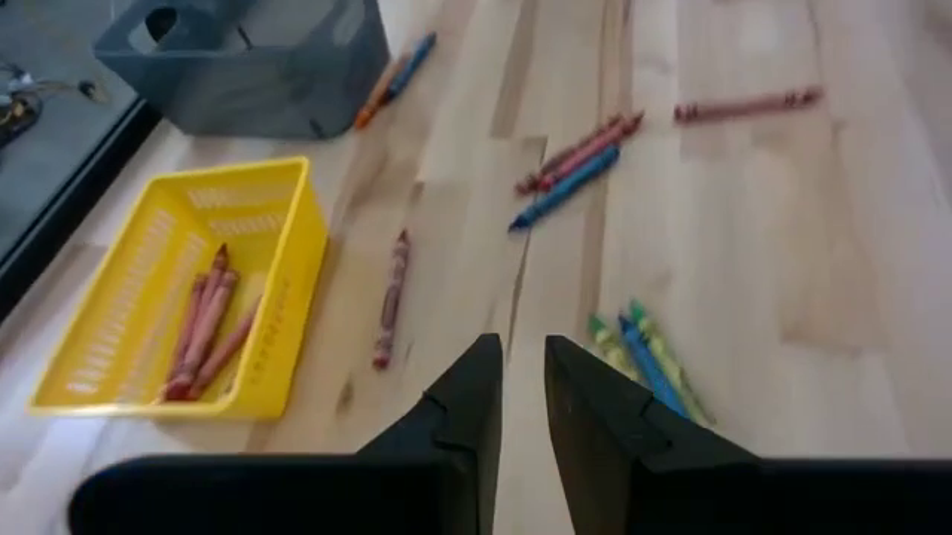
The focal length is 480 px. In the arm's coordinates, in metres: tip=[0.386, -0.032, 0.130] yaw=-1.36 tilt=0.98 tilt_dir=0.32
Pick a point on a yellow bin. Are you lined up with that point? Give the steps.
Yellow bin: at (246, 207)
Where the gripper would land if lowered straight down: (551, 484)
Error right in the image: about -0.180 m
Error up in the image: about 0.166 m
Image right, in the arm's axes = (cos(yaw), sin(yaw)) = (cos(-1.36), sin(-1.36)) = (0.209, -0.978)
Image up, in the arm's axes = (-sin(yaw), cos(yaw)) = (0.978, 0.209)
Move = error right * image right + error up * image up = -0.180 * (0.209, -0.978) + 0.166 * (0.978, 0.209) = (0.125, 0.211) m
New position = tip + move = (0.386, -0.032) + (0.125, 0.211) = (0.511, 0.179) m
Length of the move = sqrt(0.125^2 + 0.211^2) = 0.245 m
Lined up (within 0.02 m)? 0.245 >= 0.02, so no
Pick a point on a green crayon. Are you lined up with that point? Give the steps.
Green crayon: at (676, 373)
Where the gripper would land if lowered straight down: (551, 484)
Error right in the image: about 0.064 m
Error up in the image: about 0.047 m
Image right, in the arm's axes = (cos(yaw), sin(yaw)) = (cos(-1.36), sin(-1.36)) = (0.209, -0.978)
Image up, in the arm's axes = (-sin(yaw), cos(yaw)) = (0.978, 0.209)
Move = error right * image right + error up * image up = 0.064 * (0.209, -0.978) + 0.047 * (0.978, 0.209) = (0.059, -0.053) m
New position = tip + move = (0.386, -0.032) + (0.059, -0.053) = (0.445, -0.085) m
Length of the move = sqrt(0.059^2 + (-0.053)^2) = 0.079 m
Lined up (within 0.02 m)? 0.079 >= 0.02, so no
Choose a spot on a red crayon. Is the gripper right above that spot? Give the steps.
Red crayon: at (695, 112)
Where the gripper would land if lowered straight down: (551, 484)
Error right in the image: about 0.116 m
Error up in the image: about 0.226 m
Image right, in the arm's axes = (cos(yaw), sin(yaw)) = (cos(-1.36), sin(-1.36)) = (0.209, -0.978)
Image up, in the arm's axes = (-sin(yaw), cos(yaw)) = (0.978, 0.209)
Move = error right * image right + error up * image up = 0.116 * (0.209, -0.978) + 0.226 * (0.978, 0.209) = (0.245, -0.066) m
New position = tip + move = (0.386, -0.032) + (0.245, -0.066) = (0.631, -0.098) m
Length of the move = sqrt(0.245^2 + (-0.066)^2) = 0.254 m
Lined up (within 0.02 m)? 0.254 >= 0.02, so no
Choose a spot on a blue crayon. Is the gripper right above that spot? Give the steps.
Blue crayon: at (603, 161)
Where the gripper would land if lowered straight down: (551, 484)
Error right in the image: about 0.050 m
Error up in the image: about 0.189 m
Image right, in the arm's axes = (cos(yaw), sin(yaw)) = (cos(-1.36), sin(-1.36)) = (0.209, -0.978)
Image up, in the arm's axes = (-sin(yaw), cos(yaw)) = (0.978, 0.209)
Move = error right * image right + error up * image up = 0.050 * (0.209, -0.978) + 0.189 * (0.978, 0.209) = (0.195, -0.009) m
New position = tip + move = (0.386, -0.032) + (0.195, -0.009) = (0.581, -0.041) m
Length of the move = sqrt(0.195^2 + (-0.009)^2) = 0.195 m
Lined up (within 0.02 m)? 0.195 >= 0.02, so no
